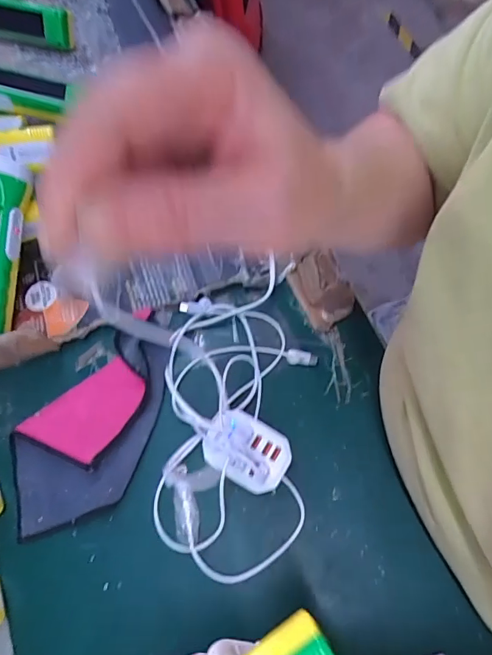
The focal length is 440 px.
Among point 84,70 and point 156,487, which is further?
point 84,70

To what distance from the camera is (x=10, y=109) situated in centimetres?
51.1

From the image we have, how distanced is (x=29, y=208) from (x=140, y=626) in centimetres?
40.2

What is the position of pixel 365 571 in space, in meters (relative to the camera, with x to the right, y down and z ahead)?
(0.100, 0.204, 0.348)

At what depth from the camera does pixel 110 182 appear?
0.418 feet

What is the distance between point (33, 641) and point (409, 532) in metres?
0.32

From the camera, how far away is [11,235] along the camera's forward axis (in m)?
0.42

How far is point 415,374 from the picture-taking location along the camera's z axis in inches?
11.24

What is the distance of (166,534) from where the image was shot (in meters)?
0.36

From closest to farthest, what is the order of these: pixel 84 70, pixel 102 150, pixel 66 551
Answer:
pixel 102 150
pixel 66 551
pixel 84 70

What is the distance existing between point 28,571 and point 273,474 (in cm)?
22.1

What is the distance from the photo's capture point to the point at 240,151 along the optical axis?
147mm

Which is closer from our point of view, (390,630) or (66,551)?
(390,630)

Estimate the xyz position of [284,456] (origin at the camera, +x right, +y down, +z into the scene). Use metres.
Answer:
(0.033, 0.110, 0.360)

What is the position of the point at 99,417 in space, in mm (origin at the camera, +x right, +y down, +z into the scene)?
(-132, 83, 392)

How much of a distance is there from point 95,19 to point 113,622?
0.71m

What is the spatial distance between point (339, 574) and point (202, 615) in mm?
117

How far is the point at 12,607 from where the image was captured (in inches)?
13.55

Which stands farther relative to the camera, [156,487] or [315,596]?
[156,487]

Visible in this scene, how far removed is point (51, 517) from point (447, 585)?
0.34 metres

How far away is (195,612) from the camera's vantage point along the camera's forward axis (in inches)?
13.44

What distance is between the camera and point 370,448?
0.39m

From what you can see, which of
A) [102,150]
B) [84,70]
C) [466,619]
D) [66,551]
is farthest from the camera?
[84,70]
